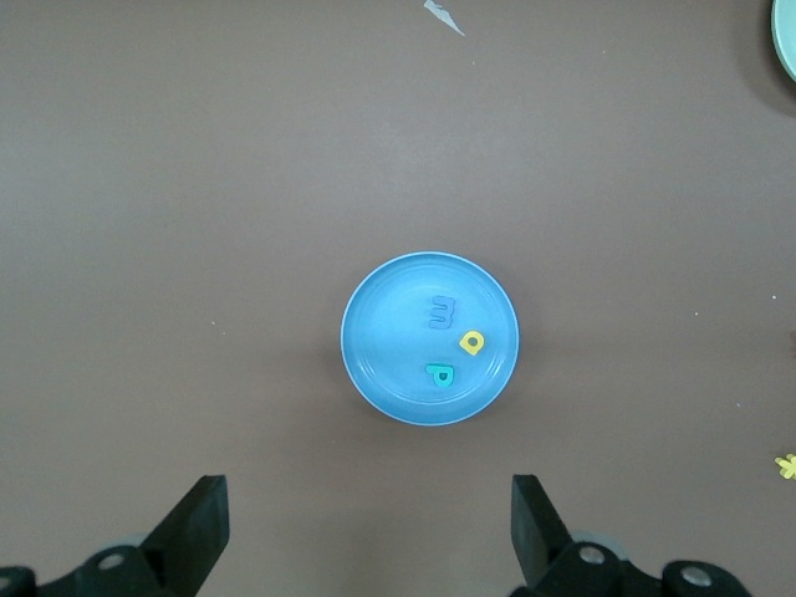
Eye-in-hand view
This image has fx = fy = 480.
(1) What's the fingertip-to-target distance if the target is the blue plate at 429,332?
Solution: The fingertips are 39.3 centimeters from the blue plate at 429,332.
